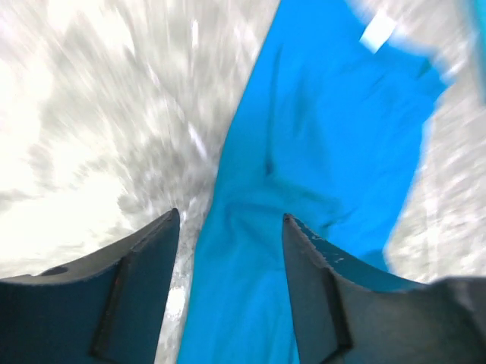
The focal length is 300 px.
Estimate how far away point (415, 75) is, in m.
0.351
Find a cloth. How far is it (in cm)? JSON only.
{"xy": [321, 149], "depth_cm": 30.4}
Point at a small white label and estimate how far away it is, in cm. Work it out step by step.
Pixel: (382, 26)
Opposite edges: (368, 24), (388, 39)
Apparent size = √((388 - 368)² + (39 - 24)²) = 25 px
Actual size ≈ 2.9 cm
Distance from the camera = focal length · actual size / apparent size = 300 · 2.9 / 25 = 34.8 cm
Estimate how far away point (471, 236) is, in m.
0.389
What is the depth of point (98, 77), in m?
0.250
